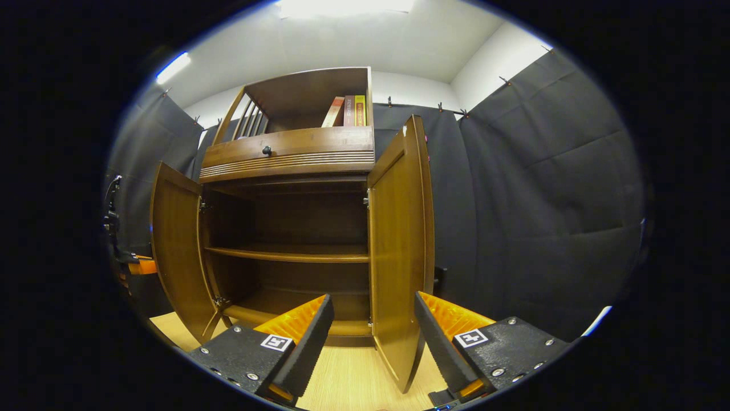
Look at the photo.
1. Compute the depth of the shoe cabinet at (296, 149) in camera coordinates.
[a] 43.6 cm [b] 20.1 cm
[a]
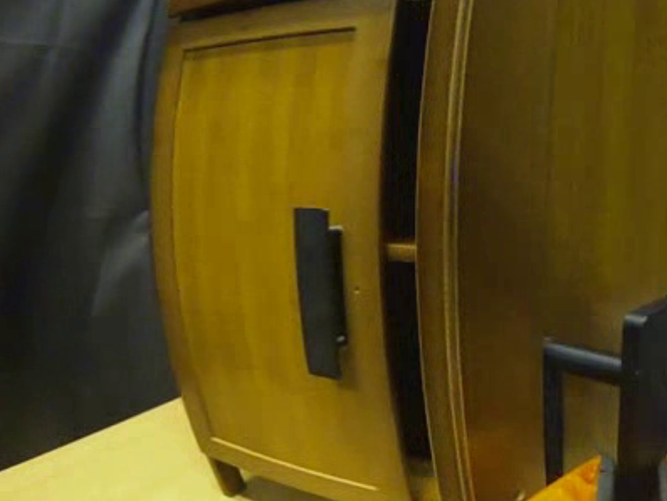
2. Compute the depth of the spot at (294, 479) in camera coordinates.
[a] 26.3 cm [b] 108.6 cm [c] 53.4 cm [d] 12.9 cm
[c]
